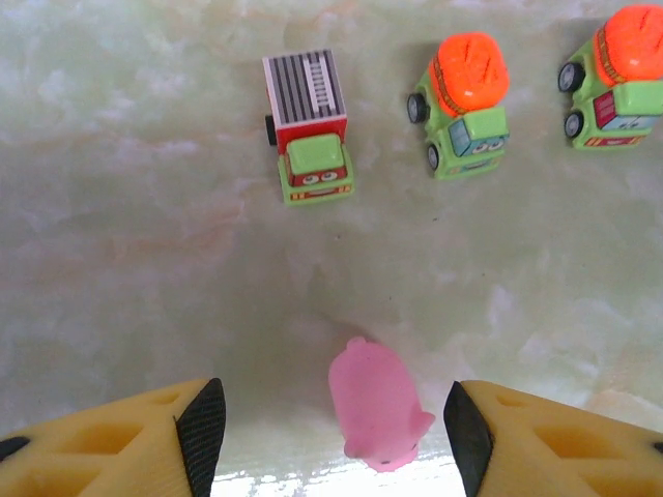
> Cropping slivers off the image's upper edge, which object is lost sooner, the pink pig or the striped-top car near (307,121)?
the striped-top car
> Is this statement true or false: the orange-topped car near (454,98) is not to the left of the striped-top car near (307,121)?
true
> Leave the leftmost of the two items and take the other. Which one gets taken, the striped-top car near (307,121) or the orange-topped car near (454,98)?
the orange-topped car
